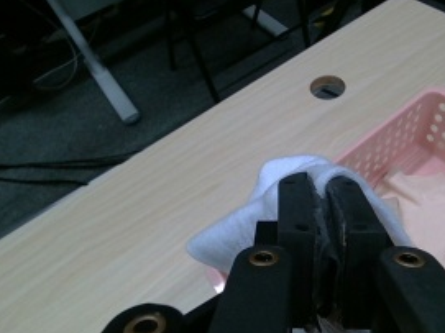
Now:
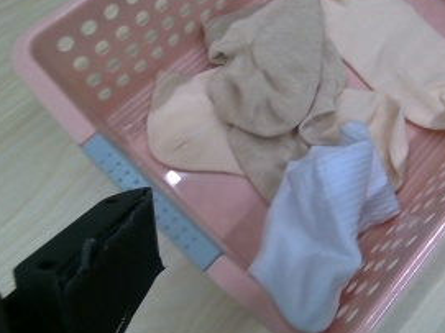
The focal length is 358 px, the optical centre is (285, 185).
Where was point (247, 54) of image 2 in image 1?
hidden
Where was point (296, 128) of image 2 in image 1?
hidden
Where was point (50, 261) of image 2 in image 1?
on the gripper
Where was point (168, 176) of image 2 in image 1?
out of view
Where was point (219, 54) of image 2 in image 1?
hidden
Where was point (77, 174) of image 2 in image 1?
hidden
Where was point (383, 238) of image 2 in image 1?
out of view
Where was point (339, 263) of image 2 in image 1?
out of view
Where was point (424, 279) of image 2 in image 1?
out of view
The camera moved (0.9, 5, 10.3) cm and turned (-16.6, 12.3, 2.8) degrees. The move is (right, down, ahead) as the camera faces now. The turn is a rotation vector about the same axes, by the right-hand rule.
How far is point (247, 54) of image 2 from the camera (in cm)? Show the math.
Match in image 1: hidden, so can't triangulate
Estimated depth ≈ 24.8 cm
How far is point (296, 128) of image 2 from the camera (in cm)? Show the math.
Match in image 1: hidden, so can't triangulate
Estimated depth ≈ 24.1 cm
